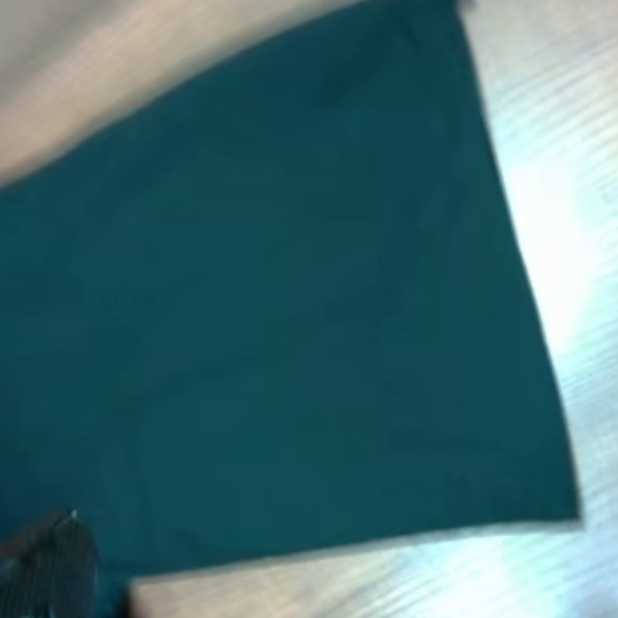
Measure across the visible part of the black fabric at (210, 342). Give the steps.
Real span ≈ 39.7 cm
Edge pixels: (160, 98), (255, 556)
Span in the image = √((255 − 160)² + (556 − 98)²) = 468 px
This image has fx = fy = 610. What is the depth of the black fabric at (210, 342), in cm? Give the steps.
Depth = focal length × real span / span in the image = 610 × 39.7 / 468 = 51.7 cm
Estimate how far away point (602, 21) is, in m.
0.43
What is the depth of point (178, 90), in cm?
52.4
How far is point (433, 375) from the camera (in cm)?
45.0
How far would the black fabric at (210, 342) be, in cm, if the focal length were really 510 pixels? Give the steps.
Depth = focal length × real span / span in the image = 510 × 39.7 / 468 = 43.3 cm
